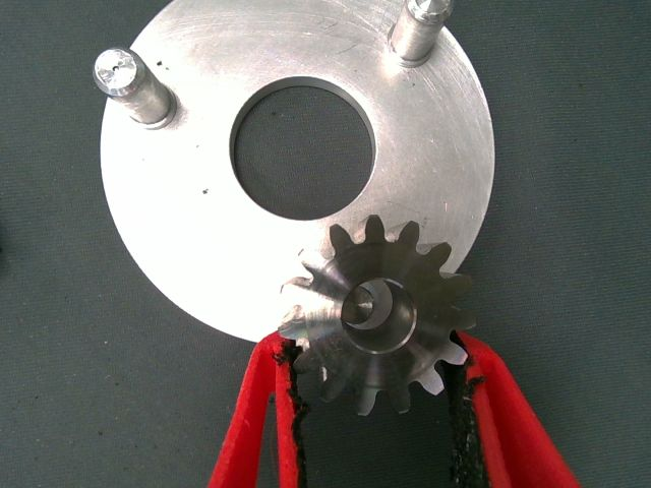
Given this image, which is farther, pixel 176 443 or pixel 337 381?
pixel 176 443

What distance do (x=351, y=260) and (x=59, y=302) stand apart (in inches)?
4.41

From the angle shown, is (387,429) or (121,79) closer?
(121,79)

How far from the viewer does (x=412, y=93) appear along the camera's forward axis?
0.14 m

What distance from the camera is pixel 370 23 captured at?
13.7cm

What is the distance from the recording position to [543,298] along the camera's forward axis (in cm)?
15.0

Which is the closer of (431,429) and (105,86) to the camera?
(105,86)

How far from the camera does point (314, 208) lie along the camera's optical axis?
0.14m

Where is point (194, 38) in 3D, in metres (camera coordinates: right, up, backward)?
(-0.046, 0.071, -0.132)

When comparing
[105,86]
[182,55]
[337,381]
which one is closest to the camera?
[337,381]

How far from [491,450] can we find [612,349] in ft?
0.39

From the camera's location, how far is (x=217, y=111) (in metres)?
0.13

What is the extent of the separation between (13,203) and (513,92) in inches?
7.23

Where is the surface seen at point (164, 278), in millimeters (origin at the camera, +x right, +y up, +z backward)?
(-56, -10, -131)

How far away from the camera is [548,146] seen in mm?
150

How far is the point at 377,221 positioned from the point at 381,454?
9.8 centimetres

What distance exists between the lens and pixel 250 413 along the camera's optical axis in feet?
0.24

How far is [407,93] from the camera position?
13.7 cm

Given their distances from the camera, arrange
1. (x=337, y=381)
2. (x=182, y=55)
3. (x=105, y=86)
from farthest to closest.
(x=182, y=55) > (x=105, y=86) > (x=337, y=381)

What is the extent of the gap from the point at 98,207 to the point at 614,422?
20.8 centimetres

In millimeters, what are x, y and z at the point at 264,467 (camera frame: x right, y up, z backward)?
(-20, -66, -118)

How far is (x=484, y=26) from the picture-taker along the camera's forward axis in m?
0.15

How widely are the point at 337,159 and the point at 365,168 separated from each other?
0.01 meters
